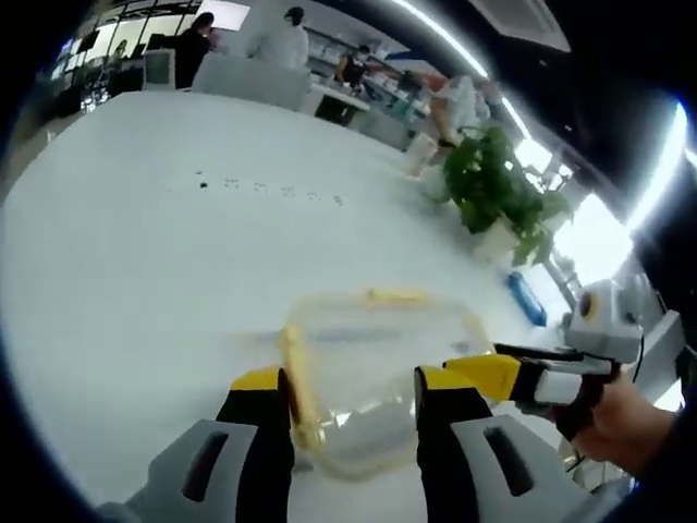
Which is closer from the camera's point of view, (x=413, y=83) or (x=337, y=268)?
(x=337, y=268)

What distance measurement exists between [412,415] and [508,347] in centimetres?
11.5

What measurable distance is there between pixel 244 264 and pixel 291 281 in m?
0.049

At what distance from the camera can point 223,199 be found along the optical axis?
24.3 centimetres

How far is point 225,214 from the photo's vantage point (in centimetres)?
23.1

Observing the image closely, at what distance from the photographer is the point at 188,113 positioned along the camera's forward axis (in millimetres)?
362

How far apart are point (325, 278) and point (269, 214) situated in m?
0.109

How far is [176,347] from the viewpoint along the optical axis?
122mm

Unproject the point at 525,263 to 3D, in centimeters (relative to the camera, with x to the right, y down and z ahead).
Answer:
(46.8, 0.4, 50.9)

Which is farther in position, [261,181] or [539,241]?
[539,241]

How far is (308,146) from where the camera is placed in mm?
486

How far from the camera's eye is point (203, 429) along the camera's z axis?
0.159 feet

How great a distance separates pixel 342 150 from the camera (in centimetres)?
57.9

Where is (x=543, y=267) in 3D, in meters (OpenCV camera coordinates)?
(1.333, 0.042, 1.227)

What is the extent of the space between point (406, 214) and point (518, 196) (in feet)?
0.830

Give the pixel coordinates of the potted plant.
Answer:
[501,196]

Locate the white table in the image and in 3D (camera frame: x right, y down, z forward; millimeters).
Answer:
[163,274], at (-166, 11, 149)

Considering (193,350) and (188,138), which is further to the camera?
(188,138)

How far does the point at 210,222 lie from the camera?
0.212m
